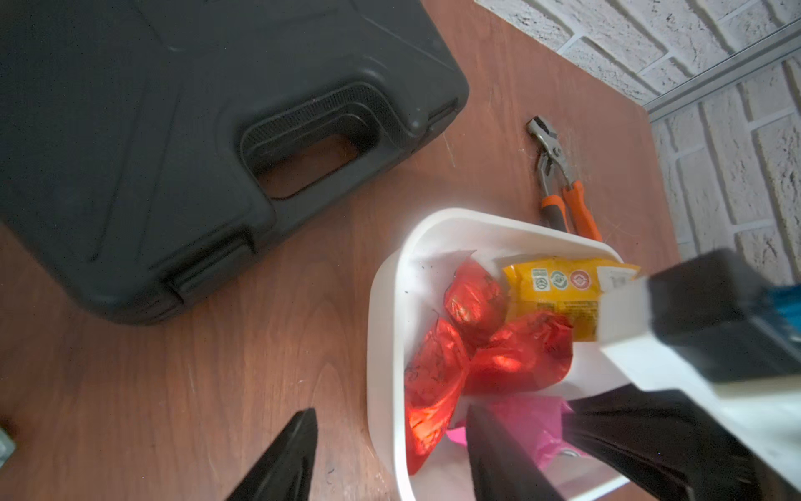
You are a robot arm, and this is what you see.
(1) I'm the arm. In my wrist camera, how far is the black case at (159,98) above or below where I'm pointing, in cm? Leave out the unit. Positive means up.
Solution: 9.0
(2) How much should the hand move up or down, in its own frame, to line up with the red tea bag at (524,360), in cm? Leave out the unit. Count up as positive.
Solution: -5.8
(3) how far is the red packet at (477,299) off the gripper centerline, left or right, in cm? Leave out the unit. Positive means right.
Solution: 6.1
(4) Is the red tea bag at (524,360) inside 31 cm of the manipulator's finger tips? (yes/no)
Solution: yes
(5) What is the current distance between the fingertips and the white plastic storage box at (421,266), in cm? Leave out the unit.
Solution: 13.4
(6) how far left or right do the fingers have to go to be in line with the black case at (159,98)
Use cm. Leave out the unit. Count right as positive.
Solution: -9.3
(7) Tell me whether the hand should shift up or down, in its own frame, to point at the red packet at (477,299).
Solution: down
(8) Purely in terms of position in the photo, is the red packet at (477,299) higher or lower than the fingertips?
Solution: higher
